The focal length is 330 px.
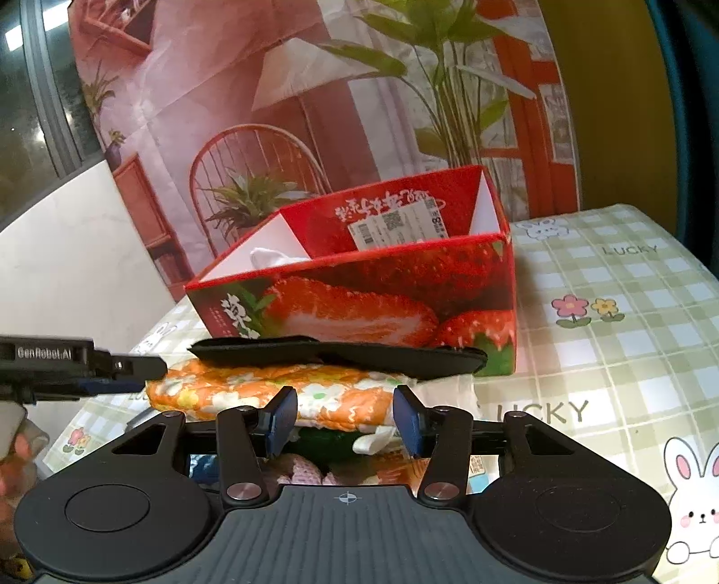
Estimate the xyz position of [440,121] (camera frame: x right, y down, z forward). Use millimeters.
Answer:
(178, -353, 530)

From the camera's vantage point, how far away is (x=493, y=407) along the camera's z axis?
242 mm

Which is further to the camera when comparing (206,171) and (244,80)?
(206,171)

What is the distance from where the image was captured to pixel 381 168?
631mm

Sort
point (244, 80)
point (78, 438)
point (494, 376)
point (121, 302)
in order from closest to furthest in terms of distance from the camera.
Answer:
point (494, 376), point (78, 438), point (244, 80), point (121, 302)

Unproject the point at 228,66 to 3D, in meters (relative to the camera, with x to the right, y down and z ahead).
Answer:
(-0.260, -0.555, 0.572)

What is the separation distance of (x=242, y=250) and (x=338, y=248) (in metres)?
0.152

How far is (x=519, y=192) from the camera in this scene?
0.546m

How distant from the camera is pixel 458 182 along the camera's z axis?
39.0 cm

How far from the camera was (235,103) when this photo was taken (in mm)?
630

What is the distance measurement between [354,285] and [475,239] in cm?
9.8

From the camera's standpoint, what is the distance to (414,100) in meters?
0.522

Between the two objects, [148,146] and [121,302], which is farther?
[121,302]

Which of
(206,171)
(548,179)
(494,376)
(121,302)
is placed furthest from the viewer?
(121,302)

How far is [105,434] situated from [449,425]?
49.2 centimetres

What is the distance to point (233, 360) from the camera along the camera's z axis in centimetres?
22.7

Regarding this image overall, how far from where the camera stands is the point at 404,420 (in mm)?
106

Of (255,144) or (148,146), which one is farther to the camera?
(148,146)

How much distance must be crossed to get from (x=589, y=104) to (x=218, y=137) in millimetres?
810

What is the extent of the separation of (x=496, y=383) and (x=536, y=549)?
0.809 ft

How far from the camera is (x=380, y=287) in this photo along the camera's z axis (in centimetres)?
25.0

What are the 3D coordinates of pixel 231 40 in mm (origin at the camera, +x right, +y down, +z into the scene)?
(-250, -605, 527)

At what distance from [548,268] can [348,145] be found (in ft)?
1.492
